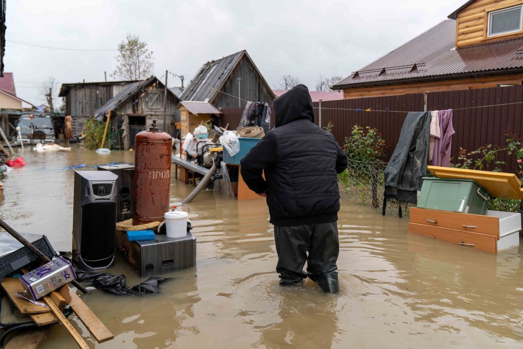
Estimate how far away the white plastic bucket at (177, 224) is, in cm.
457.8
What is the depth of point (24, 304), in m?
3.029
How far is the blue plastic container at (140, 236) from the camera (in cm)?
444.5
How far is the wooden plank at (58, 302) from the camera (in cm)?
309.0
